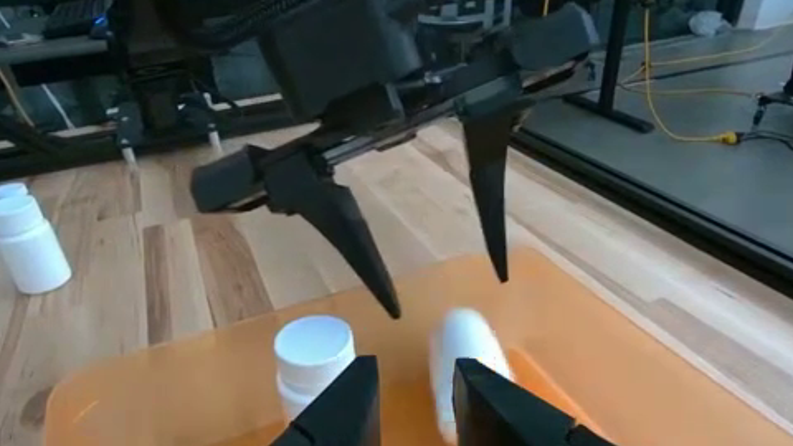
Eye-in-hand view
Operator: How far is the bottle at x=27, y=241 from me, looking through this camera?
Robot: The estimated depth of the bottle at x=27, y=241 from the camera is 39.3 centimeters.
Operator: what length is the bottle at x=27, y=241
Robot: Lengthwise, the bottle at x=27, y=241 comes in at around 7.4 centimeters.
